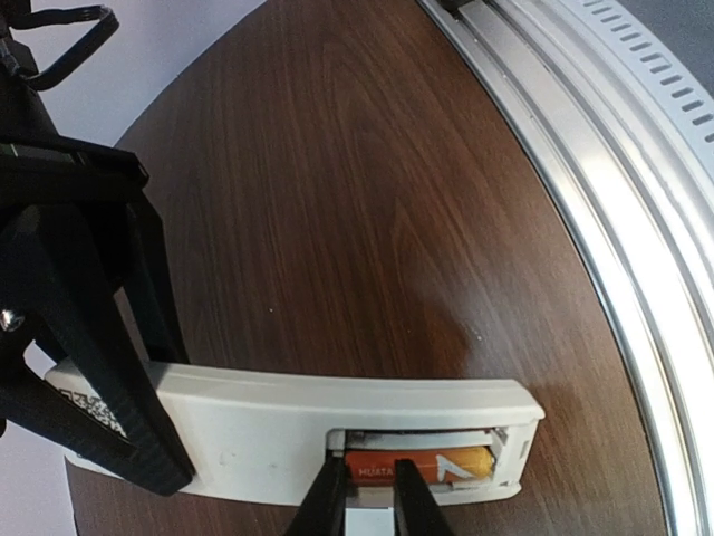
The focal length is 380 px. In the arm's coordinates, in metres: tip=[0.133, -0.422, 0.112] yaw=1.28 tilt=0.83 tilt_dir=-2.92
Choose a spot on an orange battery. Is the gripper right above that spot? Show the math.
Orange battery: pixel (440, 466)
Where the gripper would land: (370, 474)
Error right in the image ≈ 0.016 m
Error up in the image ≈ 0.002 m
Image right, in the arm's axes = (cos(yaw), sin(yaw)) = (cos(1.28), sin(1.28)) = (0.287, 0.958)
Image up, in the arm's axes = (-sin(yaw), cos(yaw)) = (-0.958, 0.287)
Move = error right × image right + error up × image up = 0.016 × (0.287, 0.958) + 0.002 × (-0.958, 0.287) = (0.003, 0.016) m
Target = tip + move = (0.133, -0.422) + (0.003, 0.016) = (0.136, -0.406) m
Length of the move = √(0.003² + 0.016²) = 0.016 m
Lined up (within 0.02 m)? 0.016 < 0.02, so yes
